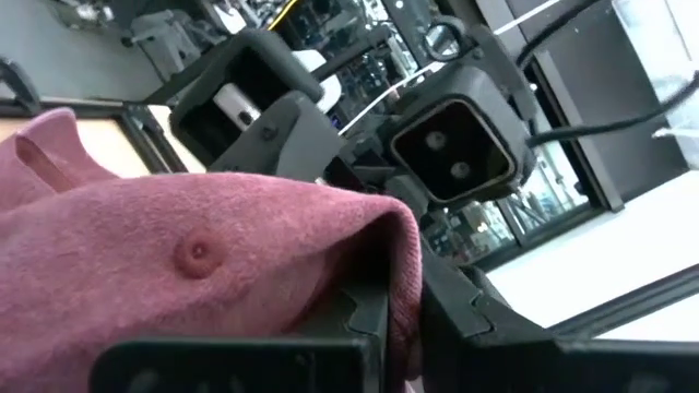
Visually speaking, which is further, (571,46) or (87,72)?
(571,46)

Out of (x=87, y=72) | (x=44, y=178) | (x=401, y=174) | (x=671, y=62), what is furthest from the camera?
(x=671, y=62)

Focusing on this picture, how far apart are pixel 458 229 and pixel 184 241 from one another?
3.633 metres

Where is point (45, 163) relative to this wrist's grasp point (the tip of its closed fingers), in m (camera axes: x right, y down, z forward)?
(-0.393, -0.065, 0.327)

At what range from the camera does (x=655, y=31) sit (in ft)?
9.604

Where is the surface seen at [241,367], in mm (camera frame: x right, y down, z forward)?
(-11, 17, 35)

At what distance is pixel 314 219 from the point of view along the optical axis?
82 mm

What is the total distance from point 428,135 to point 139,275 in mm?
142

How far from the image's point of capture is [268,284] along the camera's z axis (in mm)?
81

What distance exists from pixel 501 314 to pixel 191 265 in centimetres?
6.6

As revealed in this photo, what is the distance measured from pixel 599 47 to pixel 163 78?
348.3cm

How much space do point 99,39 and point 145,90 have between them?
14.13 inches

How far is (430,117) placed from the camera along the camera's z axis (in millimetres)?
176

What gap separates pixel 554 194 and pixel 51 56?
3.758m

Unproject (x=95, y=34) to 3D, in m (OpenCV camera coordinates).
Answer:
(-1.562, -1.007, 2.125)

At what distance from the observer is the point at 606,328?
58.2 cm

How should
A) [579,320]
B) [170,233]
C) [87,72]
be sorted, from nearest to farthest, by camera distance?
[170,233] → [579,320] → [87,72]

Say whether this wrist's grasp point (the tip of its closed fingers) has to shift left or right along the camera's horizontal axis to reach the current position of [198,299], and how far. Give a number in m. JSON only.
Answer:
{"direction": "left", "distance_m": 0.044}

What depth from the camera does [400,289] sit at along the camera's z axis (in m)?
0.078

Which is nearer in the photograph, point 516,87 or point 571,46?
point 516,87

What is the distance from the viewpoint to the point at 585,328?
58.8 cm

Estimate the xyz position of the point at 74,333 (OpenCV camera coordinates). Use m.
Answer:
(-0.061, 0.029, 0.077)

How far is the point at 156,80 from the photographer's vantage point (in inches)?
96.65

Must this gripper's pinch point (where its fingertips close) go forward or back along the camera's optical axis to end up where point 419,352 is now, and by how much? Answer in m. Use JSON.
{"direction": "back", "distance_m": 0.032}

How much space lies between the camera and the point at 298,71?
16.3 centimetres

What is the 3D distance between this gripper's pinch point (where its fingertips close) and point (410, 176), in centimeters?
9.1

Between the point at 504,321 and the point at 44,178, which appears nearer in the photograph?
the point at 504,321
